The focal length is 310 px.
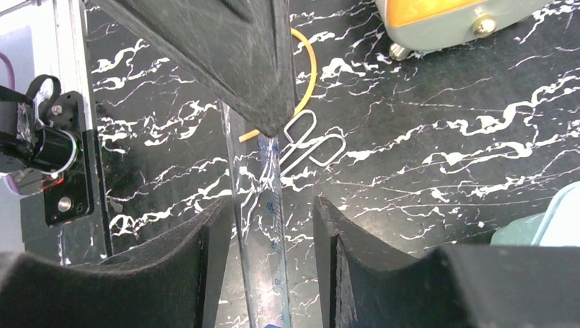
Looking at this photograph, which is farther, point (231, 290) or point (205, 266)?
point (231, 290)

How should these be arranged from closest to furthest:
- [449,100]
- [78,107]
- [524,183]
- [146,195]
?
[524,183], [449,100], [146,195], [78,107]

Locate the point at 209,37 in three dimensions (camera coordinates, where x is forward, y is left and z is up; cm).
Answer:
(8.4, 2.2, 3.4)

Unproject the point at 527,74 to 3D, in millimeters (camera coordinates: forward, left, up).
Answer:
(381, -290, 109)

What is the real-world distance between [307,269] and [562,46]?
0.413m

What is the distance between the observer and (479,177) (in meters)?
0.361

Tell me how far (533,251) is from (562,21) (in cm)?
51.1

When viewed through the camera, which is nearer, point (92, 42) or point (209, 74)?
point (209, 74)

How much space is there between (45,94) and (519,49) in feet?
2.092

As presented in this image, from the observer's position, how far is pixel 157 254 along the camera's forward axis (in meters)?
0.077

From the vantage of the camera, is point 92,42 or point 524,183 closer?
point 524,183

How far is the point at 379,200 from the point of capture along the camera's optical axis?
1.219 feet

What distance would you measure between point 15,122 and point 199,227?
37.8 centimetres

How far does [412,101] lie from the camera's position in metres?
0.395

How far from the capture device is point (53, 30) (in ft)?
1.715

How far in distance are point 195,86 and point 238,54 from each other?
39.1 centimetres

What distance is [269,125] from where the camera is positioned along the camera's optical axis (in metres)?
0.101

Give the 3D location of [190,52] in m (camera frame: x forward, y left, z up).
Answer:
(0.081, 0.026, 0.029)

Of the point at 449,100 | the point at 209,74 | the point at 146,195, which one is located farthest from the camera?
the point at 146,195

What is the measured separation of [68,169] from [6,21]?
1.109ft

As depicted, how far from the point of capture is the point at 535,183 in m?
0.350

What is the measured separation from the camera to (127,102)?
46.1cm

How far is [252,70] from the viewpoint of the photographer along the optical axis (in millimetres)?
92
